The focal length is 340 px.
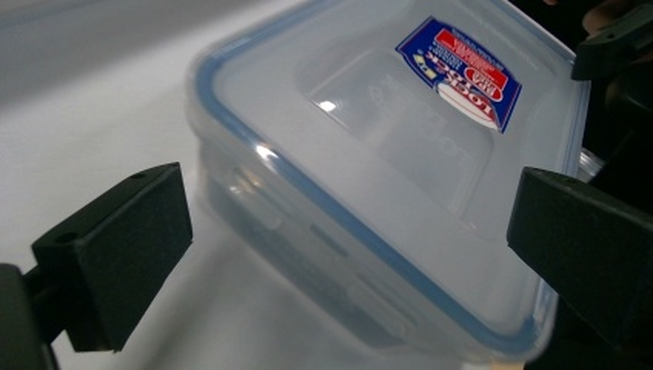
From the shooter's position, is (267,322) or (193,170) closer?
(267,322)

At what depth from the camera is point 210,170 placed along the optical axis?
152mm

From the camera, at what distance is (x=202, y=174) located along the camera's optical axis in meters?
0.150

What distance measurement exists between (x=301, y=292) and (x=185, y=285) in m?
0.045

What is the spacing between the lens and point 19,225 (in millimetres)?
116

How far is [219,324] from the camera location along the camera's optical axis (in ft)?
0.403

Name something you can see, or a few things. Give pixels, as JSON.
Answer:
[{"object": "container", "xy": [370, 178]}]

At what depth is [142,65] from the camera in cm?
16.6

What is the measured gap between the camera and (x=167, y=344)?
0.375 feet

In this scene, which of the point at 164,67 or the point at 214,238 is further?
the point at 164,67

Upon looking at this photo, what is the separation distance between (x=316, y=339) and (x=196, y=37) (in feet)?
0.557

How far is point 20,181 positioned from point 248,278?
9.1 cm

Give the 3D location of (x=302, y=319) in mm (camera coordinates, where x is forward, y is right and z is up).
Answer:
(134, -10, -54)

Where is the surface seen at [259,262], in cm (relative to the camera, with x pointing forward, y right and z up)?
(13.9, -2.8, -3.2)

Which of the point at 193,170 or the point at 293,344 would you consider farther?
the point at 193,170

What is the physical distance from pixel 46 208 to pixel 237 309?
0.259 ft

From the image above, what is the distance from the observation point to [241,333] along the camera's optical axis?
0.406 ft

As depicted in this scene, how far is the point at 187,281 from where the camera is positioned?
0.414 ft
